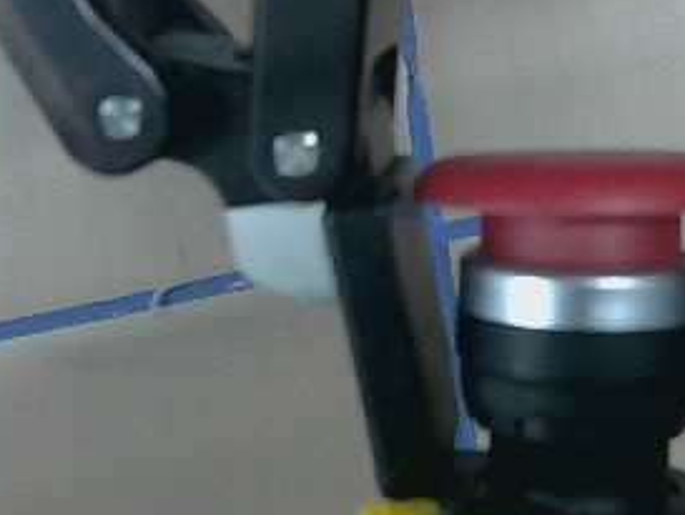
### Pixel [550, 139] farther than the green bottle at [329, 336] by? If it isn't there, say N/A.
N/A

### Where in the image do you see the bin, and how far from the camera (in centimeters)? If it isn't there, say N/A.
N/A

### At which pixel can you see a button, and how far away, in centimeters? If it isn't there, say N/A.
[580, 187], 11.9 cm

### which of pixel [234, 368] and pixel [69, 84] does the camera see from farther away
Pixel [234, 368] sits farther back.

